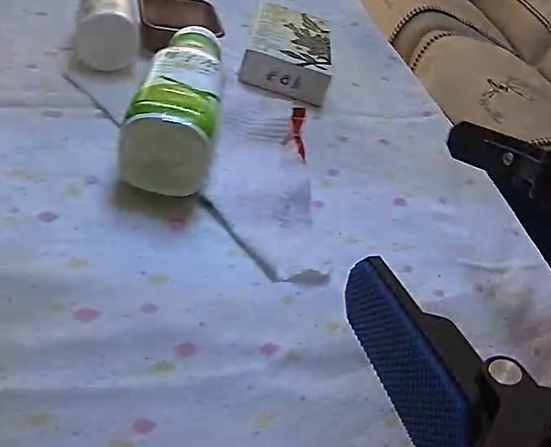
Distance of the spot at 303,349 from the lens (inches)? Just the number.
10
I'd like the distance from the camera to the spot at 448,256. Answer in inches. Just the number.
13
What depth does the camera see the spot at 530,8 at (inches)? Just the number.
70
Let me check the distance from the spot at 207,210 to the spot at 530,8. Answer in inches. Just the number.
81
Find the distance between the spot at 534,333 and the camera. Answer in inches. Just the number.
12
